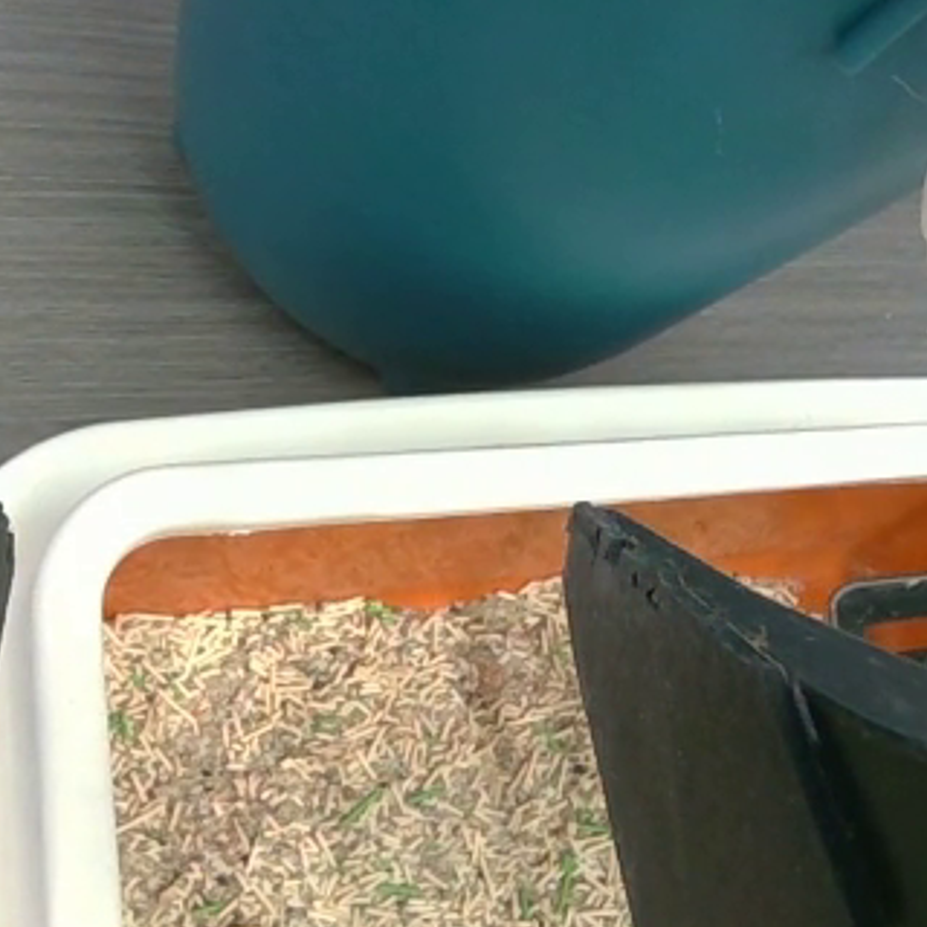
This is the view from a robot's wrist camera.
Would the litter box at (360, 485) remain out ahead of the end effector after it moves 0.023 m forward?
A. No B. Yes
B
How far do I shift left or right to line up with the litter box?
right: 0.013 m
